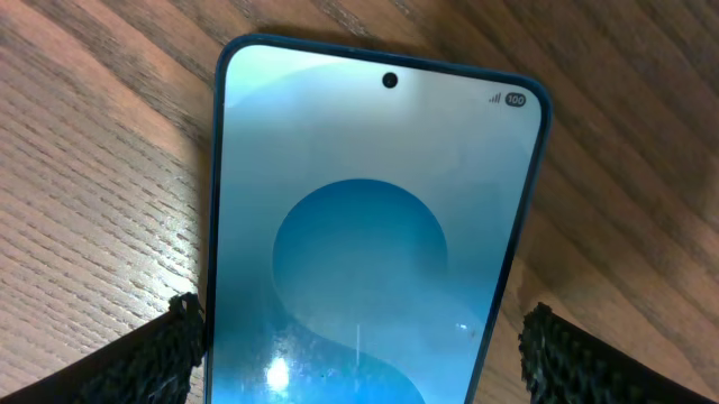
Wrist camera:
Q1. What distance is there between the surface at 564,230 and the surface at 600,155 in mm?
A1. Around 23 mm

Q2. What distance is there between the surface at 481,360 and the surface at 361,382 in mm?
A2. Around 35 mm

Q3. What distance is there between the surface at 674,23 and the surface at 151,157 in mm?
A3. Around 136 mm

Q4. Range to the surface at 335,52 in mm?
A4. Around 84 mm

